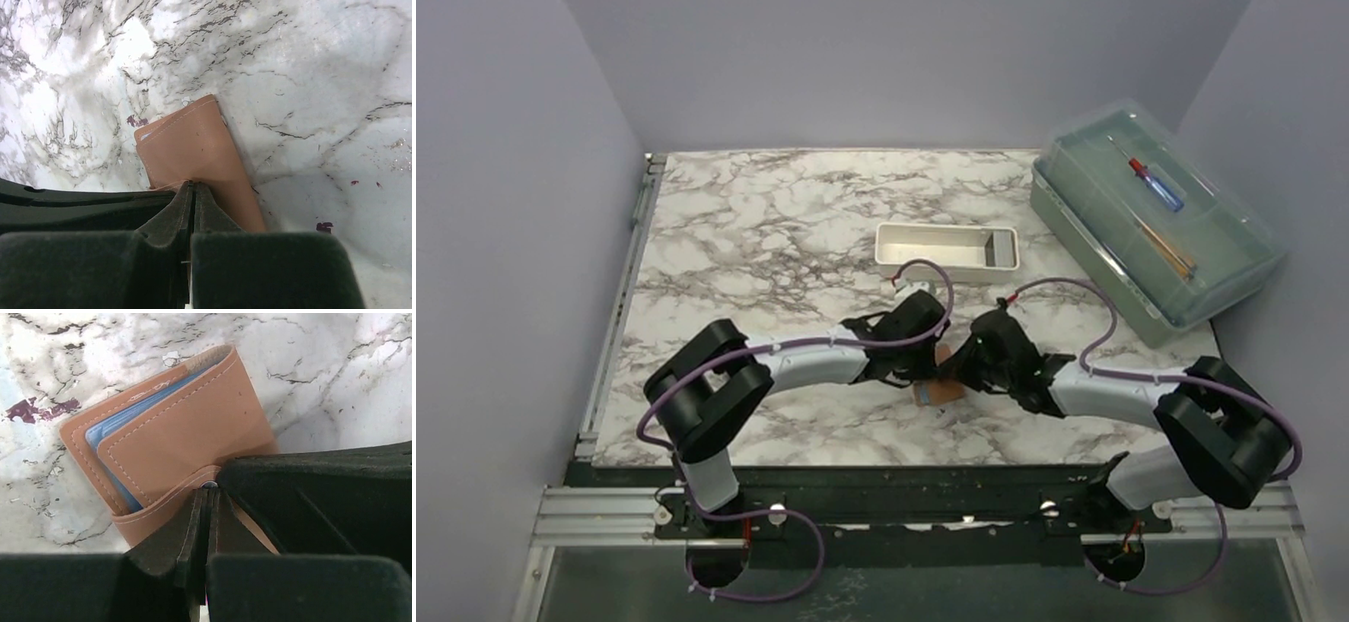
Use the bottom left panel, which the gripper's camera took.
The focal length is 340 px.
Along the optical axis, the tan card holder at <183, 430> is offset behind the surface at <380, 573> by ten centimetres.
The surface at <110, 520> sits sixteen centimetres from the camera.
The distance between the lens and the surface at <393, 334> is seventeen centimetres.
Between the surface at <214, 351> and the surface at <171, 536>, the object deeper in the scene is the surface at <214, 351>.
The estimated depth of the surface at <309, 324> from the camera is fifteen centimetres.
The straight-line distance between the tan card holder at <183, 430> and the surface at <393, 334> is thirteen centimetres.
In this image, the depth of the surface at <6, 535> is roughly fifteen centimetres.
